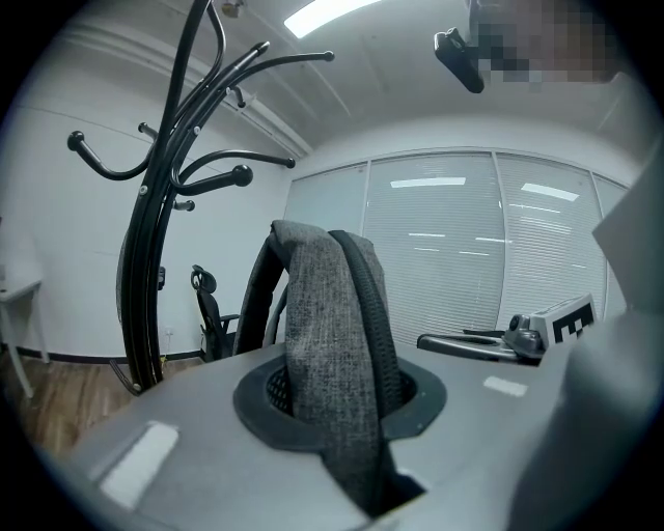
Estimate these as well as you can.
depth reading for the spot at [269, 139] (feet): 5.6
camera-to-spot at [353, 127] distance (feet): 4.7
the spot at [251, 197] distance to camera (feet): 5.5
